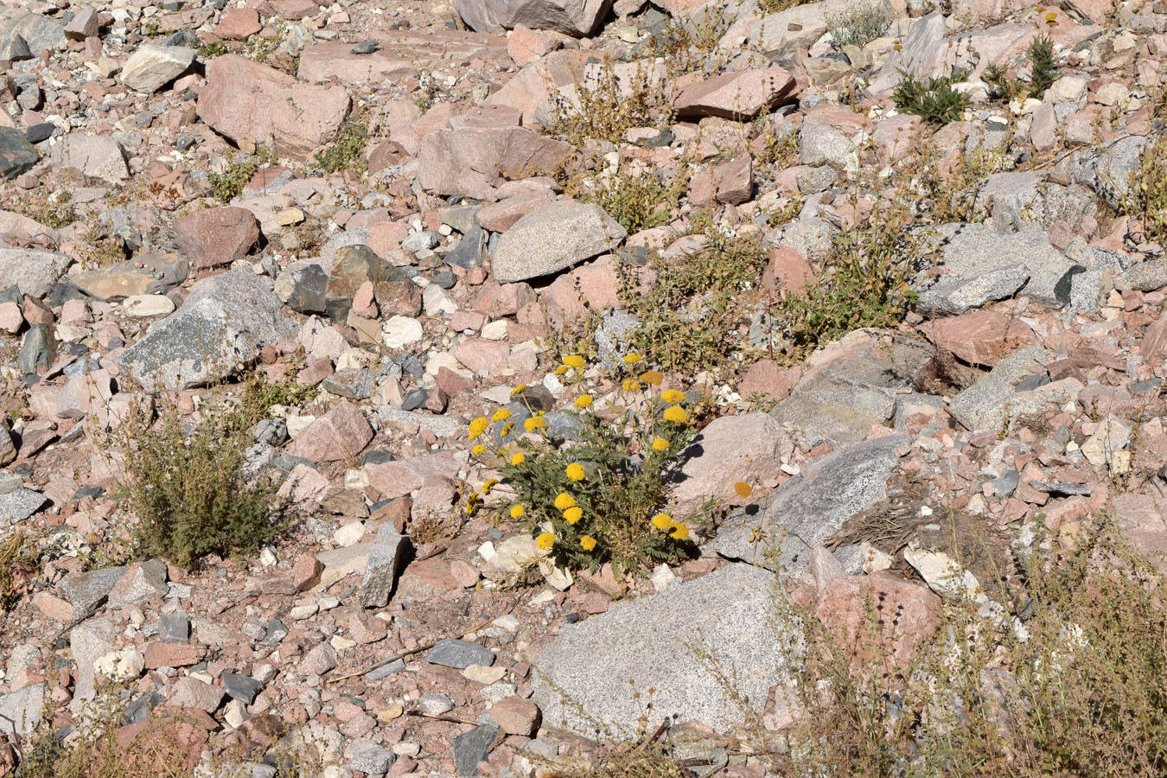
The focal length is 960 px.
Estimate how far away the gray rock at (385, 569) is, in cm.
451.2
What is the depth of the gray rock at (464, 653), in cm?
419.9
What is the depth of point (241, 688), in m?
4.098
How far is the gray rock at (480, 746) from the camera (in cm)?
373.4
